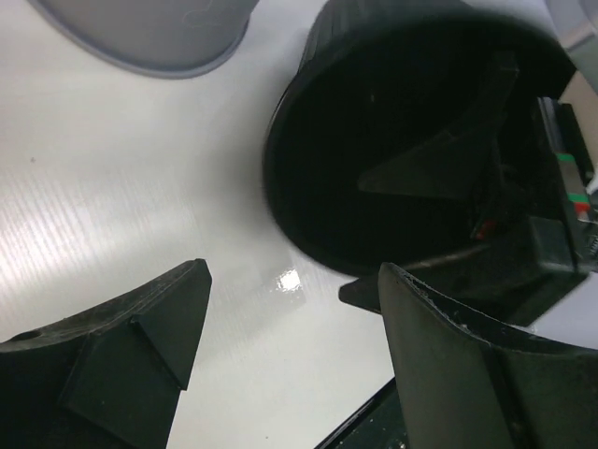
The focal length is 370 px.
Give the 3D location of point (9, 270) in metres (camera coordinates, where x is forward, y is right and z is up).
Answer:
(0.296, -0.240, -0.035)

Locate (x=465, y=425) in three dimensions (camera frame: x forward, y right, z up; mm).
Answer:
(70, 32, -38)

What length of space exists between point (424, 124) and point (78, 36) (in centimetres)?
32.5

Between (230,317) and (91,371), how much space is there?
0.343 meters

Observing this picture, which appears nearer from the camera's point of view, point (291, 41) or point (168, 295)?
point (168, 295)

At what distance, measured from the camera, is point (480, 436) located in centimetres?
6.7

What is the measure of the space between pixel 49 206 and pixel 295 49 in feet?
1.146

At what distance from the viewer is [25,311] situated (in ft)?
0.984

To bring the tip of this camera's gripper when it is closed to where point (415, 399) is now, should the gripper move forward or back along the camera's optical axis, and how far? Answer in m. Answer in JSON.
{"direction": "back", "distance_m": 0.051}

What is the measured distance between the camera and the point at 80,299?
0.322 m

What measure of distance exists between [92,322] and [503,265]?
0.457 ft

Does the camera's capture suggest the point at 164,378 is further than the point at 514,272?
No

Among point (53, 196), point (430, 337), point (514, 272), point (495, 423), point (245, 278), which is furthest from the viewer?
point (245, 278)

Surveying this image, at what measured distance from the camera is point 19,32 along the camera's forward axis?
315 mm

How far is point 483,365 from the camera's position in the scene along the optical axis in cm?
6.1

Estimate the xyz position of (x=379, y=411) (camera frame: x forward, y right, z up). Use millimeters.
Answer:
(517, 109, -260)

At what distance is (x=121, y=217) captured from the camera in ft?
1.141

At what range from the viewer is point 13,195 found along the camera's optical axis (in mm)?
302

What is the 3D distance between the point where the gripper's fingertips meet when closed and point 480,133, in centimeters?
14.9

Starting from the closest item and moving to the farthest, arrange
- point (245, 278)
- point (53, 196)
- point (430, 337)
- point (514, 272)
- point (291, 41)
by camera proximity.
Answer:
point (430, 337), point (514, 272), point (53, 196), point (245, 278), point (291, 41)

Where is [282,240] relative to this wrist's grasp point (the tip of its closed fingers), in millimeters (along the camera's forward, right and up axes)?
(300, -20, 1)

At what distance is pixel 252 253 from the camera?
425 mm

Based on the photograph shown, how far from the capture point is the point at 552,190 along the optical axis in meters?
0.144

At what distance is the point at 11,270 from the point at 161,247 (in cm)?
12.0

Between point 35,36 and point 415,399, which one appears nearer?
point 415,399

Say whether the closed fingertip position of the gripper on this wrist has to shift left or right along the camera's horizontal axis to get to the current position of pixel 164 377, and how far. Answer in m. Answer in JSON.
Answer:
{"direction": "left", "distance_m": 0.035}

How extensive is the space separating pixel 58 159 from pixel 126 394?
1.033 feet
